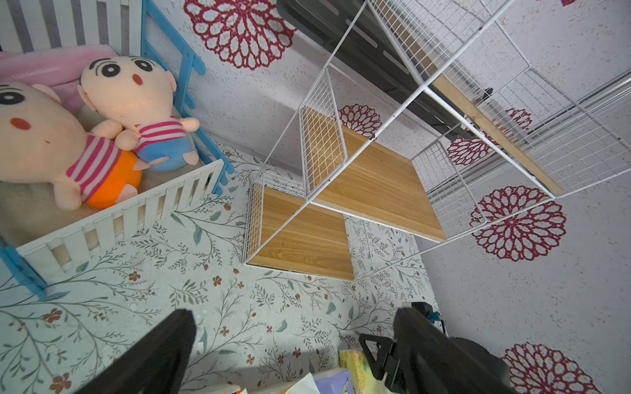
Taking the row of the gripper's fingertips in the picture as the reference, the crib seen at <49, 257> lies above it.
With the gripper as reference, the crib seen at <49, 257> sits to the left.
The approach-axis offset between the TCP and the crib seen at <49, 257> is 13.6 centimetres.
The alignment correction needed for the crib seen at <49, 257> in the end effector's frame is 29.3 centimetres left and 8.9 centimetres down.
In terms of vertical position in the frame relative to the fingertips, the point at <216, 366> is further down.
